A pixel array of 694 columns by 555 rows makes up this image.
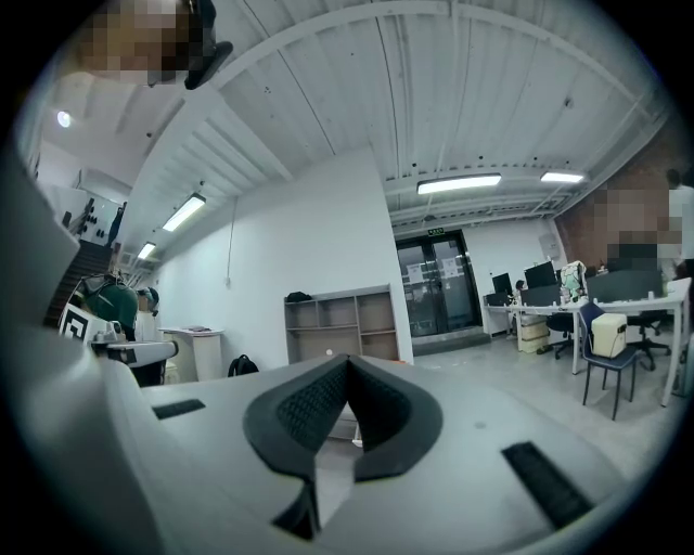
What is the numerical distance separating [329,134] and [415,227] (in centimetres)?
265.3

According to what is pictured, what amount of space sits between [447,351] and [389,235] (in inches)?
116.47

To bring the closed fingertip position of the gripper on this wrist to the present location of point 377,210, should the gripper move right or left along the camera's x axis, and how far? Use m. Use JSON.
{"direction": "right", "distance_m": 0.275}

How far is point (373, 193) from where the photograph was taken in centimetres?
139.0

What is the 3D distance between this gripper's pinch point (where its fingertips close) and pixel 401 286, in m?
1.163

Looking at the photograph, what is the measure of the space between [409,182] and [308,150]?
141.0 centimetres

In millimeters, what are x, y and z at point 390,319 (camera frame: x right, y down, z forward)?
(329, 350, 1169)

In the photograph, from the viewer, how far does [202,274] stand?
1942 mm

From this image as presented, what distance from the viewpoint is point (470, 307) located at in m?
3.141

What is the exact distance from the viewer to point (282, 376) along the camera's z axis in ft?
0.221

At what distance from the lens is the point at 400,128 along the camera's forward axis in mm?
1333

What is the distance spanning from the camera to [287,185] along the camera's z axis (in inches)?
67.42

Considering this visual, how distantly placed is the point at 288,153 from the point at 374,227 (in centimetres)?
131.8

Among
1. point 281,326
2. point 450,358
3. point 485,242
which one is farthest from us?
point 485,242

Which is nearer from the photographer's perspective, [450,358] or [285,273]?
[285,273]

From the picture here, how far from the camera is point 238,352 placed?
1514mm

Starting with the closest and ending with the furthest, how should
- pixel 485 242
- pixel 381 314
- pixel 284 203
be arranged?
pixel 381 314 → pixel 284 203 → pixel 485 242

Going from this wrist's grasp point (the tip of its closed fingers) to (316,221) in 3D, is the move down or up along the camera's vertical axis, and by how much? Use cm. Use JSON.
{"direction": "up", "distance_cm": 54.3}

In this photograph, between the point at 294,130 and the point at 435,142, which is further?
the point at 435,142

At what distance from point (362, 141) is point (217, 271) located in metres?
2.409

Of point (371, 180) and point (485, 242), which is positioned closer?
point (371, 180)

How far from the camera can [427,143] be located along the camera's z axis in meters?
1.501

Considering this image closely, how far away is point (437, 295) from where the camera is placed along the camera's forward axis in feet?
11.227

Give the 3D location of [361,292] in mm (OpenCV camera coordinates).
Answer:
(113, 153, 1261)

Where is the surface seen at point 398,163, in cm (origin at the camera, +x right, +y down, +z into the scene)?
(66.6, -142.5, 181.8)

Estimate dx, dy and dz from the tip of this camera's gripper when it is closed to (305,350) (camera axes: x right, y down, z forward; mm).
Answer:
(-358, 626, 1199)

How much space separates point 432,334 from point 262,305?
345.6 cm
